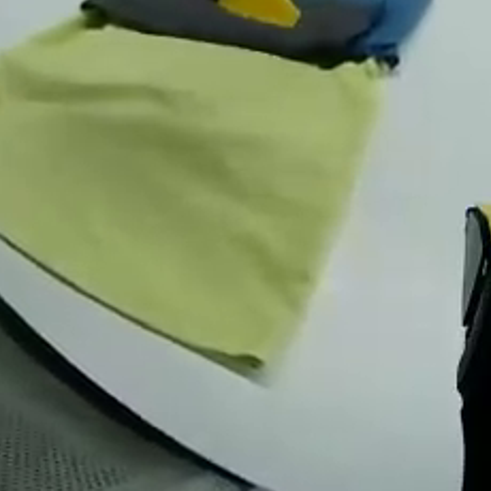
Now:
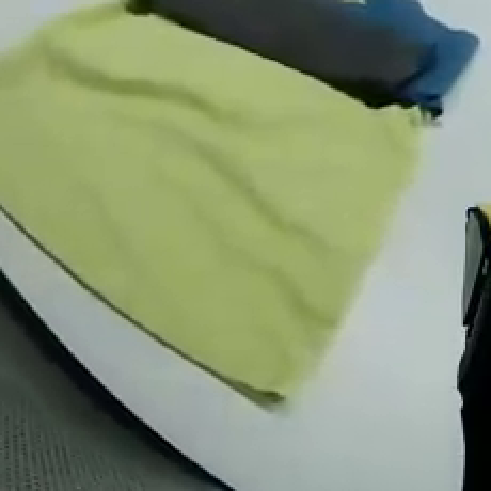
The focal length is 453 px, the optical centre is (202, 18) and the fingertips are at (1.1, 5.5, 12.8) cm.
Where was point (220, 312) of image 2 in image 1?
[189, 283]
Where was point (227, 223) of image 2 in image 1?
[191, 199]
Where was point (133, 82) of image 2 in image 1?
[96, 87]
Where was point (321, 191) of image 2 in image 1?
[281, 154]
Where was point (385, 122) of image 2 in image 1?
[341, 80]
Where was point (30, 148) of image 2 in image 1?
[5, 162]
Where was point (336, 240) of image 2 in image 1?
[302, 200]
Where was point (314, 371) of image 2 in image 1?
[293, 332]
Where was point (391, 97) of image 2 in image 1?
[344, 55]
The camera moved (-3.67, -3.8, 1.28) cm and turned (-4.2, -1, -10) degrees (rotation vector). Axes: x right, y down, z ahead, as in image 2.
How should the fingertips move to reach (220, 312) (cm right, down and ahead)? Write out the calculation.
Same point in image 1: (189, 283)
Lens distortion: too large to triangulate
Depth by eye ≈ 21.1 cm
Right of the camera ≈ 1.0 cm
Down from the camera ≈ 16.3 cm
Offset = (right, down, depth) - fingertips = (1.0, 16.3, 21.1) - (1.1, 5.5, 12.8) = (-0.1, 10.8, 8.3) cm
If I closed now, would that point be between the fingertips? no
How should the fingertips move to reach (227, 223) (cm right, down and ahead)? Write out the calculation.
Same point in image 1: (191, 199)
Lens distortion: too large to triangulate
Depth by eye ≈ 26.3 cm
Right of the camera ≈ 1.6 cm
Down from the camera ≈ 12.9 cm
Offset = (right, down, depth) - fingertips = (1.6, 12.9, 26.3) - (1.1, 5.5, 12.8) = (0.5, 7.4, 13.5) cm
If I closed now, would that point be between the fingertips? no
